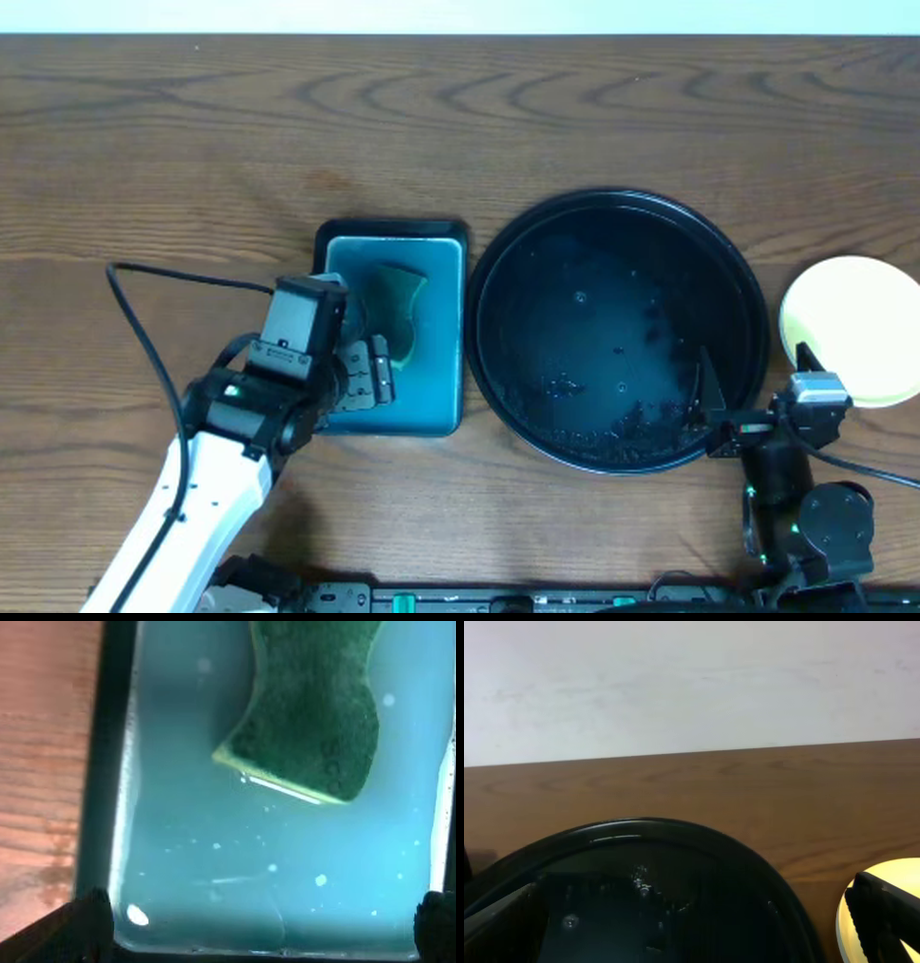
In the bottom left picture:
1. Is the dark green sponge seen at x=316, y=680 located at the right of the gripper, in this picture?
yes
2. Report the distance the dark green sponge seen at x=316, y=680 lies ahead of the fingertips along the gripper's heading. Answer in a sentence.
The axial distance from the jaws to the dark green sponge seen at x=316, y=680 is 10.6 centimetres.
